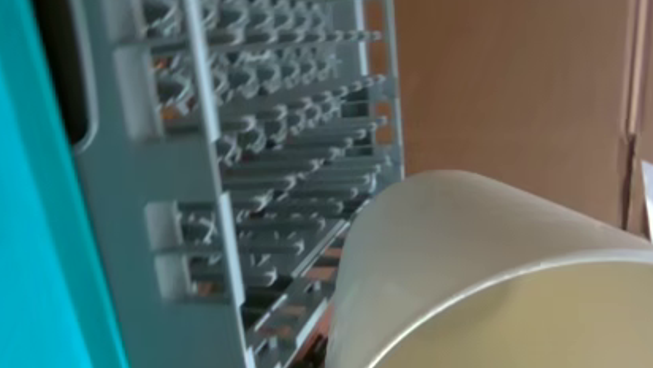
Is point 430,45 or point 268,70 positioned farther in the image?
point 430,45

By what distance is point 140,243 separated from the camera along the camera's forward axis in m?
0.297

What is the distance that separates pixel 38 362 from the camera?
277mm

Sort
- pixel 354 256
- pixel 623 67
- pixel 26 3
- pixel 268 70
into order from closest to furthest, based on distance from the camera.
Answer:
pixel 354 256, pixel 26 3, pixel 268 70, pixel 623 67

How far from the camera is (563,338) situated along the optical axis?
0.126 meters

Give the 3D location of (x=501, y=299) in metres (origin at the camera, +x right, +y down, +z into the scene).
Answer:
(0.049, 0.032, 0.143)

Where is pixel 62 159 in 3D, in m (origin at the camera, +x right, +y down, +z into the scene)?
(-0.145, -0.013, 0.283)

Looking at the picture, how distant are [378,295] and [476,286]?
0.024 meters

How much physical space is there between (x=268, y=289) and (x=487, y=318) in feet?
1.084

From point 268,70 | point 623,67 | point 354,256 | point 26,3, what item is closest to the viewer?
point 354,256

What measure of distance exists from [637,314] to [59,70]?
0.286 meters

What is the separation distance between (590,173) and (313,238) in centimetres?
60.4

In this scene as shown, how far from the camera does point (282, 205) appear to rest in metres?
0.531

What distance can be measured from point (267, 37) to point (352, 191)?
21.8 centimetres

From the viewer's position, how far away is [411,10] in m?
0.904

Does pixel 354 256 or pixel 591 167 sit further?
pixel 591 167

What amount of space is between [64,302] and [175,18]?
0.173 metres

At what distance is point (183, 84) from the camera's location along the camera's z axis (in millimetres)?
275

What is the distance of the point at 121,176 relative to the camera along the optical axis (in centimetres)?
28.9

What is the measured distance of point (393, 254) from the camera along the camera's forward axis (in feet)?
0.347

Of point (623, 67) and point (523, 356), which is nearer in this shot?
point (523, 356)

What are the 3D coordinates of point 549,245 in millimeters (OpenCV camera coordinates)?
(34, 9, 79)

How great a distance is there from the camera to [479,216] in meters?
0.103
